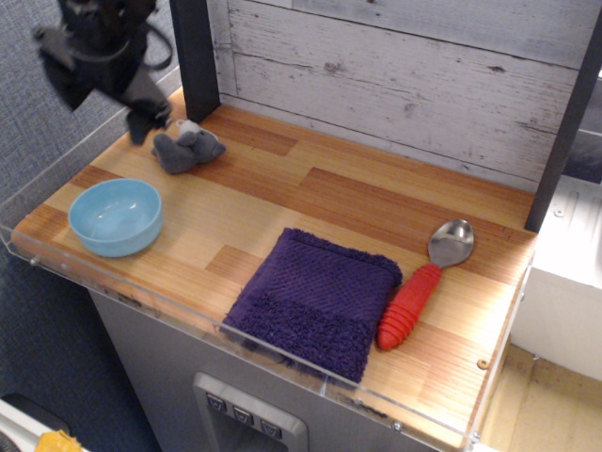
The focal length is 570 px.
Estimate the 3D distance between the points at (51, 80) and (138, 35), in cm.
8.3
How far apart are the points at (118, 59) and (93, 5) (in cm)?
5.3
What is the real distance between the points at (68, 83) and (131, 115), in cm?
5.5
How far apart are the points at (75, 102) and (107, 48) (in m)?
0.113
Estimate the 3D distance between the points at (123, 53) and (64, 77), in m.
0.064
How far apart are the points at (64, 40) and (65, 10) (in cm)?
2.3
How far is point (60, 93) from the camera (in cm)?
42.0
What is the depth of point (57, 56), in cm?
38.0
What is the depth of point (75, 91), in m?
0.426
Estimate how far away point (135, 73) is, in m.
0.388
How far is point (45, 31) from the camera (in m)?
0.382
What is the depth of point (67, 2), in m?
0.307
